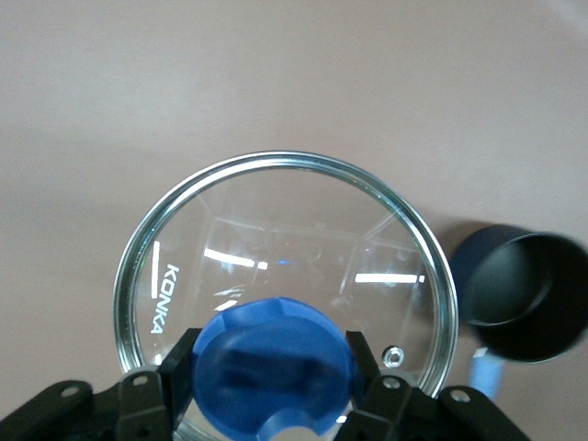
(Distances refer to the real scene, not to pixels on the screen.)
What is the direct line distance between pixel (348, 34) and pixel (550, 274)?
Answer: 42.6 cm
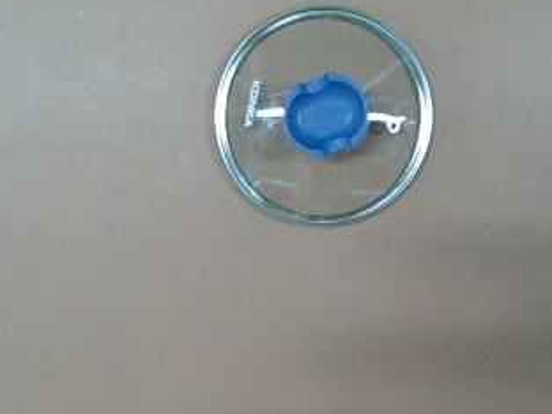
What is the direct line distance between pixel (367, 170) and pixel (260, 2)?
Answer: 15.6 cm
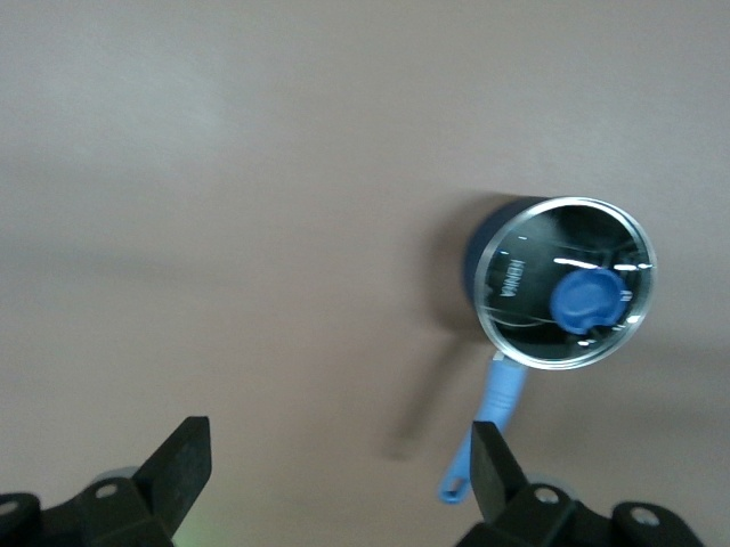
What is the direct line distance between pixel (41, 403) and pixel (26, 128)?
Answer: 31.7 cm
